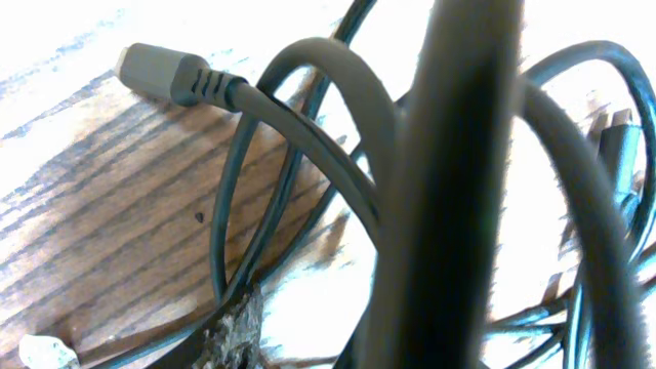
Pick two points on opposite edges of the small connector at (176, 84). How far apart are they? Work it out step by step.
Actual size ≈ 1.2 cm
Edges: (172, 101), (186, 53)
Size in pixels = sqrt((186 - 172)^2 + (101 - 53)^2) = 50 px
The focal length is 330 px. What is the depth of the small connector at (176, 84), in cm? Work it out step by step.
Depth = focal length * actual size / size in pixels = 330 * 1.2 / 50 = 7.9 cm
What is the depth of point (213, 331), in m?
0.07
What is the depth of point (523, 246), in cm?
12.2
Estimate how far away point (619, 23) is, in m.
0.11
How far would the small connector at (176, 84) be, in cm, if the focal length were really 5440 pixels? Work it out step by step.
Depth = focal length * actual size / size in pixels = 5440 * 1.2 / 50 = 130.6 cm
